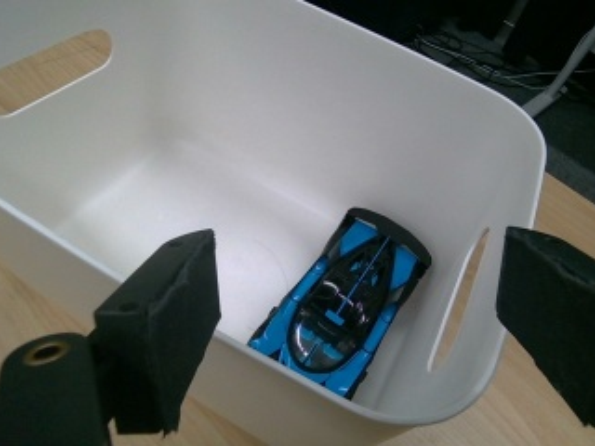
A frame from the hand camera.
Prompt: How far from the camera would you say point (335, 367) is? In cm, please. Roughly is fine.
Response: about 23 centimetres

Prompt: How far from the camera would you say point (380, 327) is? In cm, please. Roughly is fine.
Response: about 25 centimetres

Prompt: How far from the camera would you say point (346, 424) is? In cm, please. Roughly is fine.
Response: about 10 centimetres

